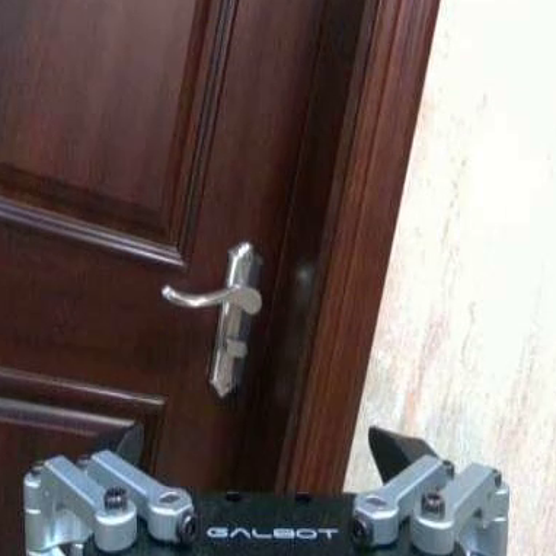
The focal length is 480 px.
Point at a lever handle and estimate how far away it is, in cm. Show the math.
Pixel: (245, 297)
Edges: (162, 291), (260, 301)
Span in the image = √((260 − 162)² + (301 − 291)²) = 99 px
True span ≈ 11.7 cm
Depth = focal length × true span / span in the image = 480 × 11.7 / 99 = 56.7 cm
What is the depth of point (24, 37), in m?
0.51
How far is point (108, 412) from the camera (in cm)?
56.1
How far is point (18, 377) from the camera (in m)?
0.53
